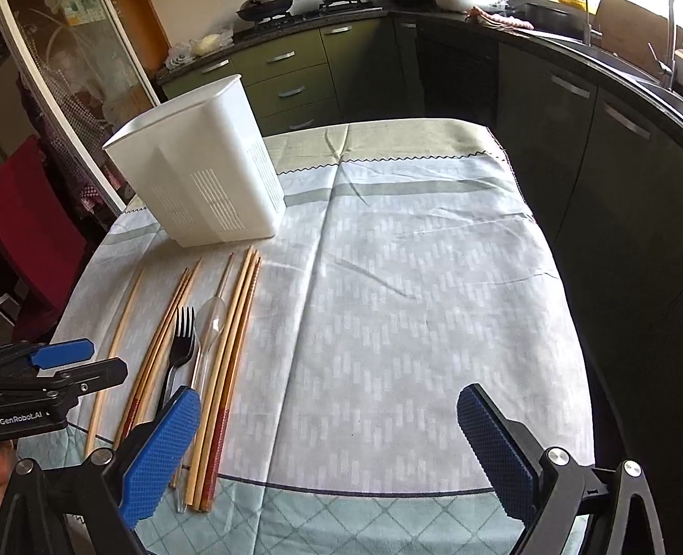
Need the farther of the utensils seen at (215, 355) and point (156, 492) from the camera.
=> the utensils seen at (215, 355)
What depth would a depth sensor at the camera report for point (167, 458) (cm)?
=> approx. 7.5 cm
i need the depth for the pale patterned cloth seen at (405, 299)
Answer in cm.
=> approx. 24.2 cm
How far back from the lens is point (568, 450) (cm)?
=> approx. 14.6 cm
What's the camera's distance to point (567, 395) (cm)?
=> approx. 16.8 cm
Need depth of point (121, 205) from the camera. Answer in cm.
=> approx. 84.7 cm
